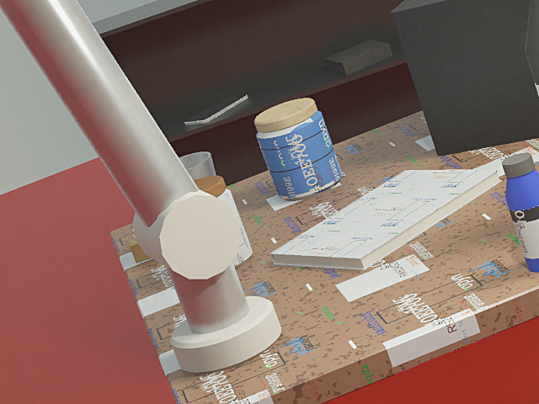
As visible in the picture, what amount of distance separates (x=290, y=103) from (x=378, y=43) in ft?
5.47

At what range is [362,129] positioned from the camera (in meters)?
4.06

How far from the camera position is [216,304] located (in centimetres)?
178.2

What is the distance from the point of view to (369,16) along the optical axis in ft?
13.08

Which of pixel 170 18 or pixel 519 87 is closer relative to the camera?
pixel 519 87

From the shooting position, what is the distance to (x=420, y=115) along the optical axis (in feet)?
8.00

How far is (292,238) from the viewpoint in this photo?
2.11 m

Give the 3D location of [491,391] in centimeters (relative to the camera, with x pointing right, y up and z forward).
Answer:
(42.4, -36.3, 340.5)

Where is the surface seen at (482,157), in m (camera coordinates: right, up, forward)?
(0.258, 0.054, 2.159)

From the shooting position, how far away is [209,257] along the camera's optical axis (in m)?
1.76

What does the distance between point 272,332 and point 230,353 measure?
0.171 ft

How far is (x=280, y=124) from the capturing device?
7.278ft

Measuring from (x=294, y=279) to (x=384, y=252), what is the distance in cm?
10.7

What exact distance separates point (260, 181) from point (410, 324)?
2.313 ft

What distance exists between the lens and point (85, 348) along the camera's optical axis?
4470mm

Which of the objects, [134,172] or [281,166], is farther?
[281,166]

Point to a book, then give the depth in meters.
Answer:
(385, 219), 2.014 meters

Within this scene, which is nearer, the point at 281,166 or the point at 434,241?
the point at 434,241
